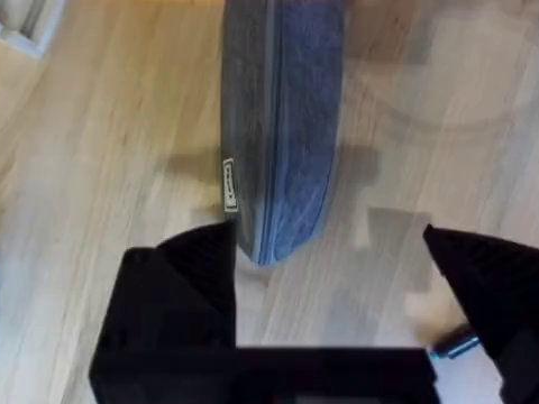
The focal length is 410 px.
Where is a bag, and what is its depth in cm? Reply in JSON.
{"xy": [282, 33], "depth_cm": 23.3}
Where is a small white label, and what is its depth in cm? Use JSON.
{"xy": [230, 192], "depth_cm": 28.4}
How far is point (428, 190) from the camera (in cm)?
31.5
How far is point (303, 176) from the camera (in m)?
0.242
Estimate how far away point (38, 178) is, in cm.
34.3
